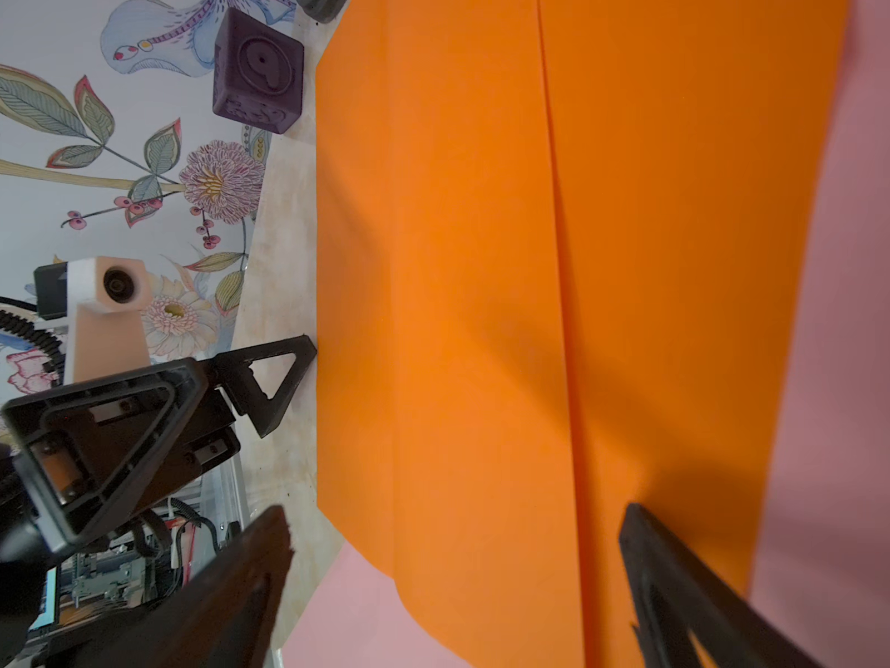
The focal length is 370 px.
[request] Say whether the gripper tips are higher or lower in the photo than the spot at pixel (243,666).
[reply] higher
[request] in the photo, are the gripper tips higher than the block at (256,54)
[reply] no
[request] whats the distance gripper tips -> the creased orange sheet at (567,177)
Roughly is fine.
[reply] roughly 0.10 m
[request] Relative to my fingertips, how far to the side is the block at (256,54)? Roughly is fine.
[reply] left: 0.15 m
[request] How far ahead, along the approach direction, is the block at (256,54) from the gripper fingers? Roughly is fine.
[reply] roughly 0.27 m
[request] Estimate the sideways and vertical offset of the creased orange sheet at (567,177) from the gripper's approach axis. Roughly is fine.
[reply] right: 0.03 m / up: 0.07 m
